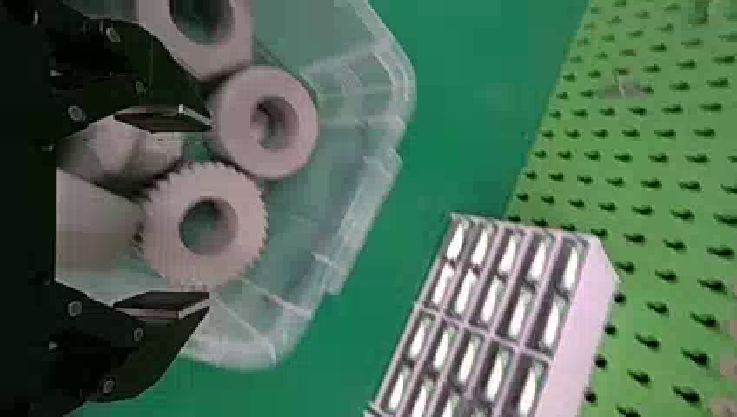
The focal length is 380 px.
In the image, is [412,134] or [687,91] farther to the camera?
[687,91]

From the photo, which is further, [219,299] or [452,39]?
[452,39]

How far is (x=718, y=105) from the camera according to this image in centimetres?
60.1

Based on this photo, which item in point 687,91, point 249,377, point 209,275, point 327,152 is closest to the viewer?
point 209,275

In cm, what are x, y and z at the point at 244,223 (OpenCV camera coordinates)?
(-11.1, 1.0, 33.2)

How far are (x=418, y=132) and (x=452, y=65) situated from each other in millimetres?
132

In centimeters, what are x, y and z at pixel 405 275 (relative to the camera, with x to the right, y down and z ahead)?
(5.5, 9.7, 57.7)

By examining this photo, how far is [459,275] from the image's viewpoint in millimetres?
566

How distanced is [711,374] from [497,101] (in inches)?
19.64

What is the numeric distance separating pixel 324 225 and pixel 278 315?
0.08 metres

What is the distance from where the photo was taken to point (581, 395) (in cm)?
52.1

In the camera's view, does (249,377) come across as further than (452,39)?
No

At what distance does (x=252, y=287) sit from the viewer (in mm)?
334

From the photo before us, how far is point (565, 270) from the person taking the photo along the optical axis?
475 mm

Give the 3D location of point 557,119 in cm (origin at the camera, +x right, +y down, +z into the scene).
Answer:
(39.0, -19.4, 78.0)

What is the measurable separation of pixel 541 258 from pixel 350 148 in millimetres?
314

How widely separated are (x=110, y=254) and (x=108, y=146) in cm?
6.9

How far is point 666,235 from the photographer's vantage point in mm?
560

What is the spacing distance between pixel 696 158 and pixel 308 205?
0.63 m

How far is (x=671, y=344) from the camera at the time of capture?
19.55 inches

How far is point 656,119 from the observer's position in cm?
65.1

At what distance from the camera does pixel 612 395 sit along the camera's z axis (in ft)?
1.67

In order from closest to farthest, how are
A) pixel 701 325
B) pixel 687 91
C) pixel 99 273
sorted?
pixel 99 273
pixel 701 325
pixel 687 91
